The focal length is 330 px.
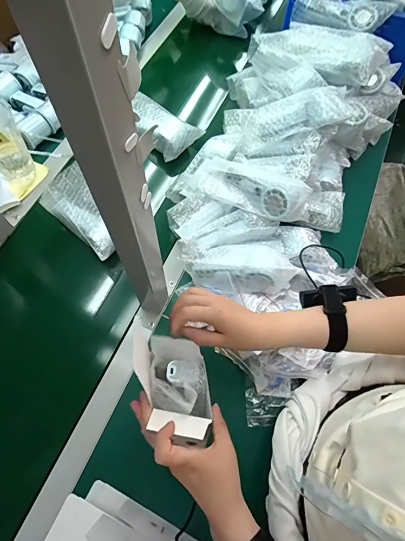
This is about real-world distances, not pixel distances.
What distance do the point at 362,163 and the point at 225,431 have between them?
0.74 meters

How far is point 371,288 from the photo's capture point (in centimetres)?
62.1

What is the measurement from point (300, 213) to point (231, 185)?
13.7 centimetres

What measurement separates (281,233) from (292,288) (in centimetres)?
10.0

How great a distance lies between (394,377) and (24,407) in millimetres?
1042

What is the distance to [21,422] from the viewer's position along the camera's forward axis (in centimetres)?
100.5

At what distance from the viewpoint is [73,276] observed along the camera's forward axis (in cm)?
85.6

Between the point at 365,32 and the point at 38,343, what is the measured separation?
123.8 cm

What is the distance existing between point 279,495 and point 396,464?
21.3 cm

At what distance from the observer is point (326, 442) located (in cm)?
36.8

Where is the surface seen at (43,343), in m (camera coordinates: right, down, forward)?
(-0.539, 0.246, 1.114)

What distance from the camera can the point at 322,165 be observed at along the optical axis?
65.1cm

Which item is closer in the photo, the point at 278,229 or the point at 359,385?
the point at 359,385

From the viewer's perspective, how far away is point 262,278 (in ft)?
1.72

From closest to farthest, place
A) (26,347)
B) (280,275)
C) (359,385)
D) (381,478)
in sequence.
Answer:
(381,478), (359,385), (280,275), (26,347)

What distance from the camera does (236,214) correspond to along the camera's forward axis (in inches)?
23.57

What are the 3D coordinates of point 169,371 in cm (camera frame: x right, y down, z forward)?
(-4.0, 12.4, 40.3)

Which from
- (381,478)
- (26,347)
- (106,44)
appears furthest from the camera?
(26,347)

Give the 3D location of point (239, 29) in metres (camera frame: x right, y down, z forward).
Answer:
(0.097, -0.639, 0.872)

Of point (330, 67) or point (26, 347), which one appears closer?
point (330, 67)

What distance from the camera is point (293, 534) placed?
374 millimetres

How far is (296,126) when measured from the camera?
0.64 meters

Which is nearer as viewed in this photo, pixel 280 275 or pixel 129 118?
pixel 129 118
